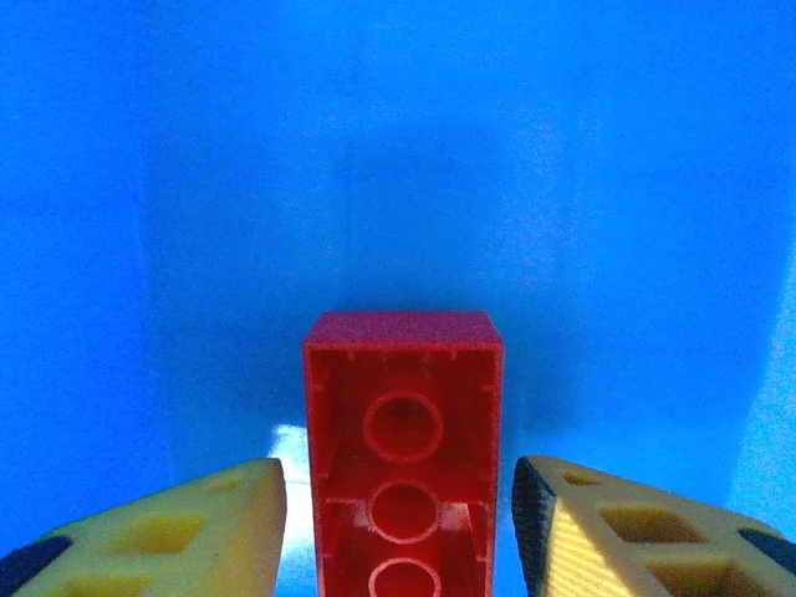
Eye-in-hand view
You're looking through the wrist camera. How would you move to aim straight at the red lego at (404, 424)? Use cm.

Aligning the claw with the red lego at (404, 424) in the gripper frame takes 0.1 centimetres to the right and 1.8 centimetres up.

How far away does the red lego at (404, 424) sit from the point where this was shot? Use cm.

Relative to the camera, the red lego at (404, 424) sits at a depth of 8.1 centimetres.

